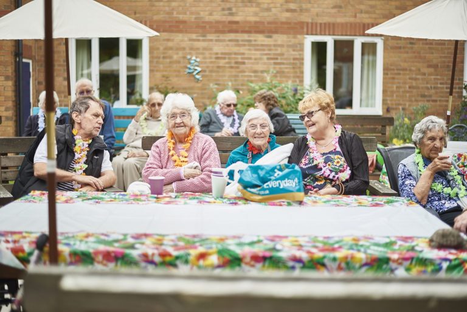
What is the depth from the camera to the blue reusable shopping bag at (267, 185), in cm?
316.8
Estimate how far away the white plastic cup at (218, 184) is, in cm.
339.8
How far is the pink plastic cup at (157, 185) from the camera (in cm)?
339.1
